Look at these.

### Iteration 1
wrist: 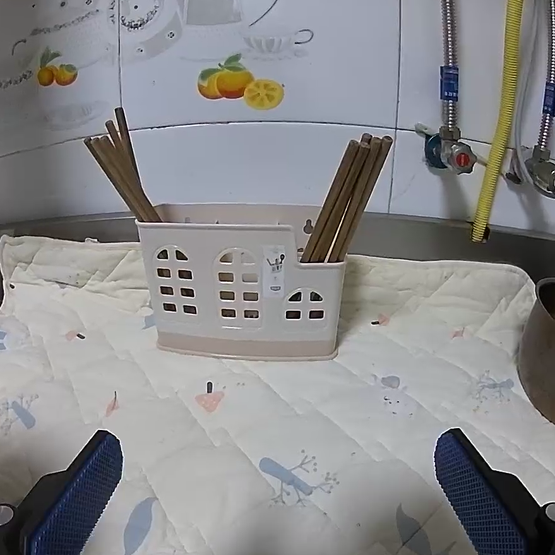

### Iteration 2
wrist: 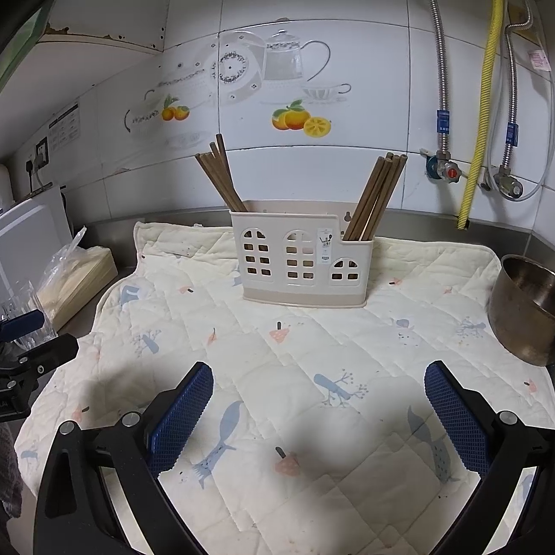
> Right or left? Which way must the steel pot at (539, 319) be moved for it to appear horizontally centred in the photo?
left
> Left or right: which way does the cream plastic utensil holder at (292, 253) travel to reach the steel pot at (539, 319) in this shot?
right
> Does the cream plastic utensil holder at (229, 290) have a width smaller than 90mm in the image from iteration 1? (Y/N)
N
